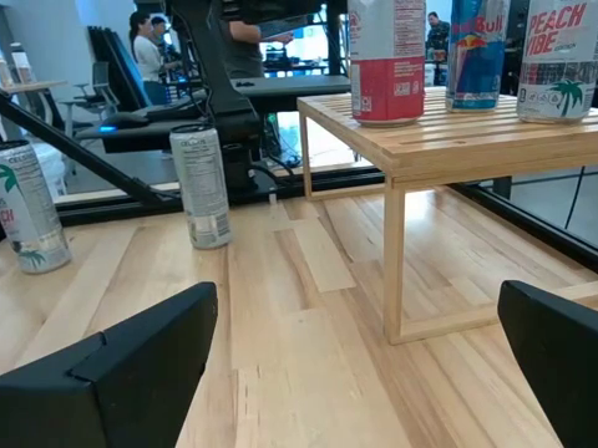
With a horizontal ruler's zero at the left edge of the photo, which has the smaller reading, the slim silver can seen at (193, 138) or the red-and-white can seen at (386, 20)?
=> the slim silver can
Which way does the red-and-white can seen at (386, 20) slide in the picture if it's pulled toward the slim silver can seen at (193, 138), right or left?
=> left
